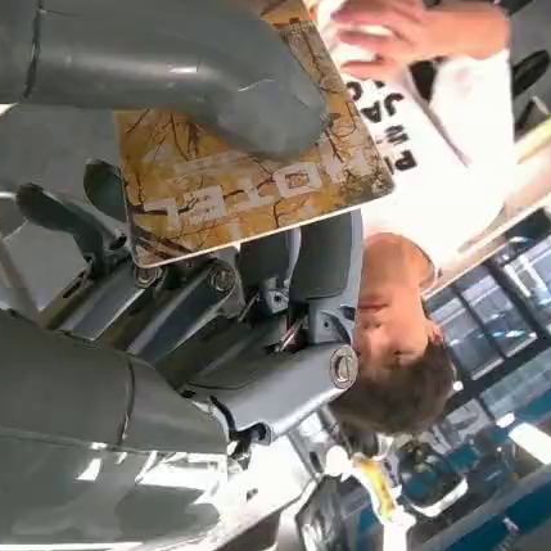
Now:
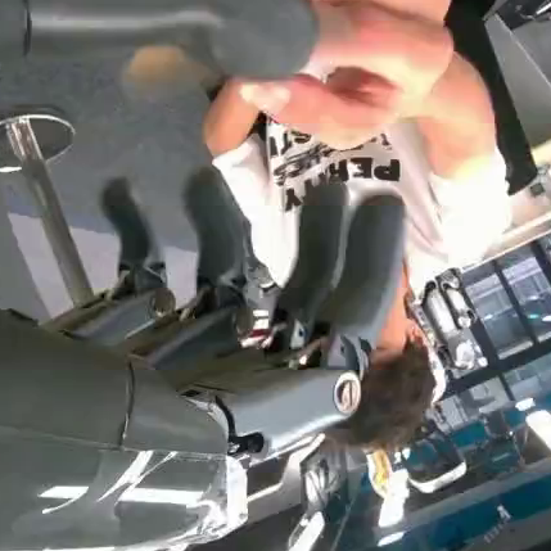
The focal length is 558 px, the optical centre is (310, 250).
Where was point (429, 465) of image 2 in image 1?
[432, 487]
